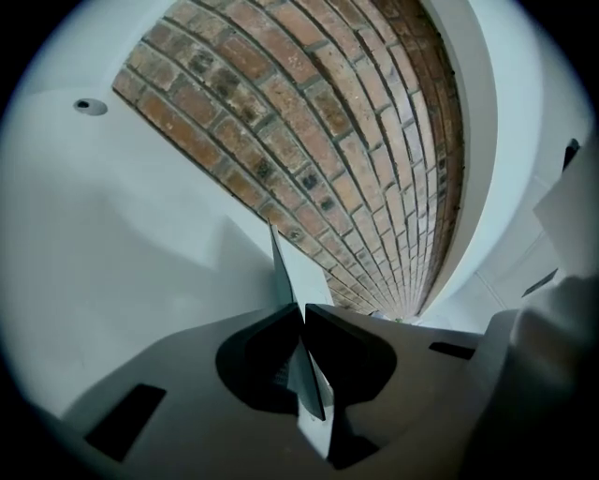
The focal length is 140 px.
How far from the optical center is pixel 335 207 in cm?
36.6

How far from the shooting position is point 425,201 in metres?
0.416

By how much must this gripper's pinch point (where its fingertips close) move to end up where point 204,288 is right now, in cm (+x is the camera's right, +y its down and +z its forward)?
(-11.2, 0.3, 2.3)

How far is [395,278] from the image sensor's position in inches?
30.97

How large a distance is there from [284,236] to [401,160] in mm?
389

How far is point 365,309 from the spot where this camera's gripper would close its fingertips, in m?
1.239

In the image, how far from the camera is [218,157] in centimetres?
23.5

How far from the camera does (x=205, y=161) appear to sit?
23.4 cm

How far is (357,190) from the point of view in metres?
0.345

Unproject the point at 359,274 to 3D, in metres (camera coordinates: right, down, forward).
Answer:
(0.280, 0.175, 0.626)

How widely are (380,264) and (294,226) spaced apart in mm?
490

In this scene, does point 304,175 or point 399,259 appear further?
point 399,259

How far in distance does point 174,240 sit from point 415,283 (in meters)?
1.488

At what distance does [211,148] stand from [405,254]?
850mm

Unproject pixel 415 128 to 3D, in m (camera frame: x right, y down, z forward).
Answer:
(0.296, -0.279, 0.251)

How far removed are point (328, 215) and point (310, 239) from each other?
3.63 inches

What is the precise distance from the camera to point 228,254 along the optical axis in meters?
0.193

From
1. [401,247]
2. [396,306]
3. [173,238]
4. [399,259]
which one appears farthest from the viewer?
[396,306]

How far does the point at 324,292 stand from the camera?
1.318 ft

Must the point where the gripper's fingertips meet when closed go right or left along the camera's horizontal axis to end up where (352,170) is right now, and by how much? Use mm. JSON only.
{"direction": "right", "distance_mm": 116}

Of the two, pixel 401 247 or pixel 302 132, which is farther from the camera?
pixel 401 247

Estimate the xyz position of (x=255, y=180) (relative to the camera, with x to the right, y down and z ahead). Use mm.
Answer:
(-94, -121, 284)

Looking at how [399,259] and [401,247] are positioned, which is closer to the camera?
[401,247]

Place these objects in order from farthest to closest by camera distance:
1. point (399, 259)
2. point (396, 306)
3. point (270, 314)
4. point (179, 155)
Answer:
point (396, 306) → point (399, 259) → point (179, 155) → point (270, 314)

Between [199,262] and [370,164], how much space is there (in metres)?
0.389

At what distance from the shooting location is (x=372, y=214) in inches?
15.98

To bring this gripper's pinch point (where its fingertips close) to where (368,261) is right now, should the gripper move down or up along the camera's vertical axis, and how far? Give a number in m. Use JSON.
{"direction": "down", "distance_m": 0.050}
